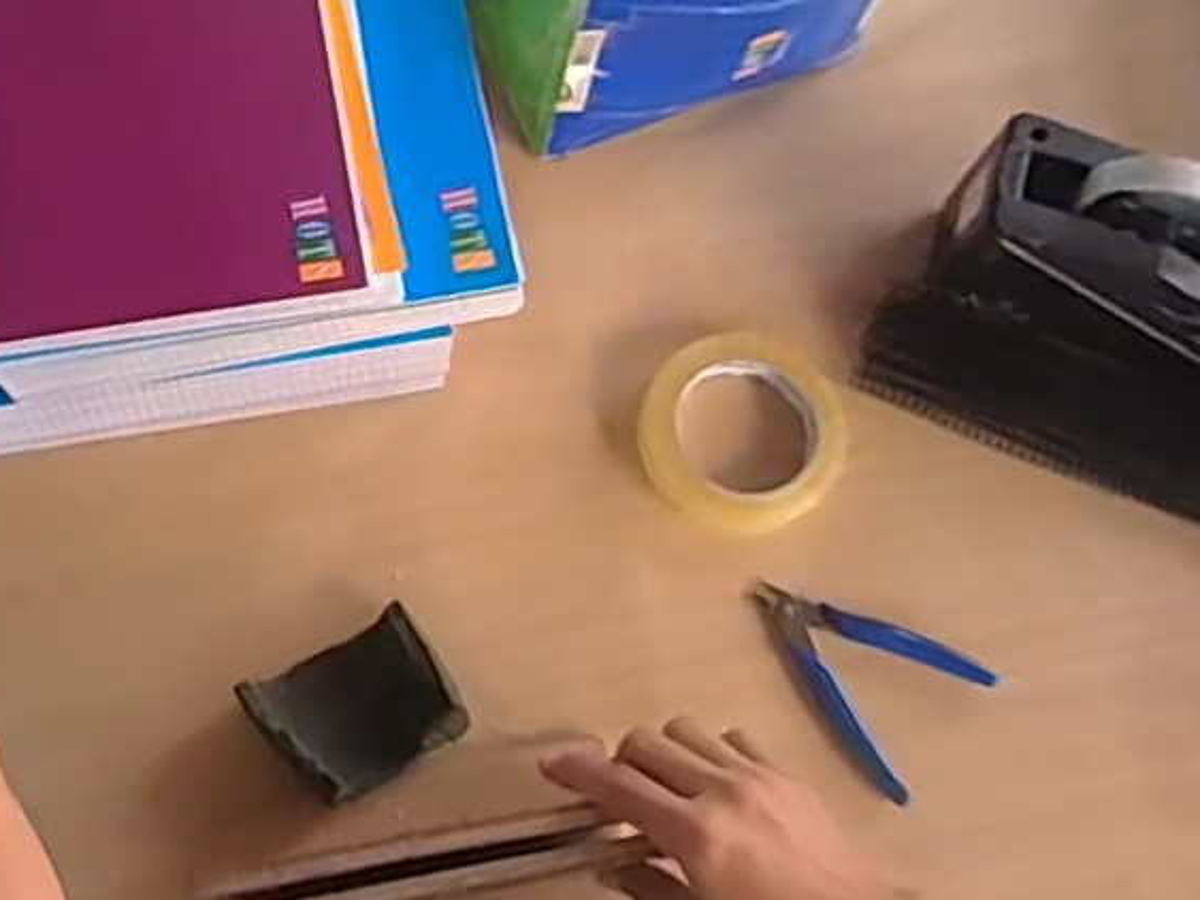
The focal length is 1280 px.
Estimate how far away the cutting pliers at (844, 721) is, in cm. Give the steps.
Edges: (754, 582), (905, 804)
Physical size parallel to the image plane ≈ 13.5 cm
Size in the image = sqrt((905 - 754)^2 + (804 - 582)^2) = 268 px
Depth = focal length * physical size / size in the image = 1280 * 13.5 / 268 = 64.5 cm
